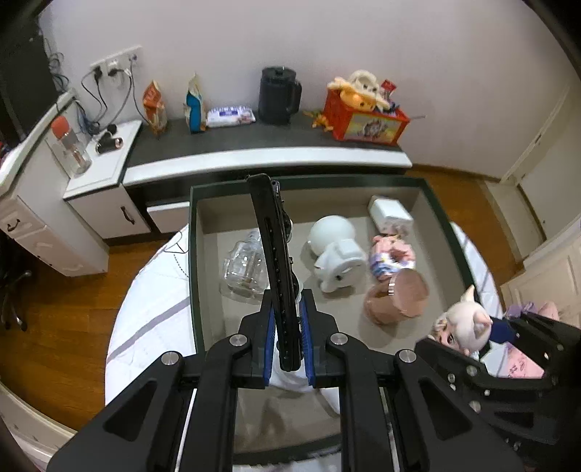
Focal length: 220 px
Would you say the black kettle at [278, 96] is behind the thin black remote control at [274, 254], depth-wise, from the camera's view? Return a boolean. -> true
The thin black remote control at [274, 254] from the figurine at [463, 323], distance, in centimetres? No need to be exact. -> around 13 centimetres
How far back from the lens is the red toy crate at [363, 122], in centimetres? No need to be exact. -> around 76 centimetres
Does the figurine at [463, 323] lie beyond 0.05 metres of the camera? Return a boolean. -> true
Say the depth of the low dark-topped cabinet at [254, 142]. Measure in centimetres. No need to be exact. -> around 76 centimetres
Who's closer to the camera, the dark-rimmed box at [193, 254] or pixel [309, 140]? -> the dark-rimmed box at [193, 254]
